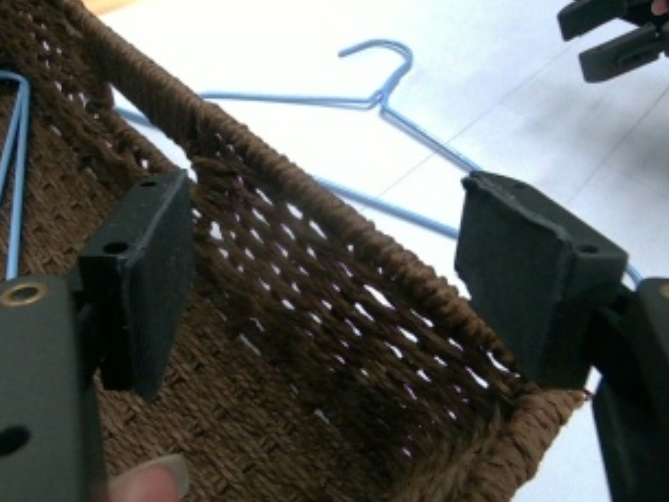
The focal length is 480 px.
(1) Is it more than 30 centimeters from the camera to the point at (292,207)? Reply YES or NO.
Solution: NO
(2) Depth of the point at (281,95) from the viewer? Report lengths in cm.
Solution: 36.7
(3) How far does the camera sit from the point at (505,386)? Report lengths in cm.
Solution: 12.6
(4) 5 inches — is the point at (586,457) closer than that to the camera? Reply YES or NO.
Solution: NO
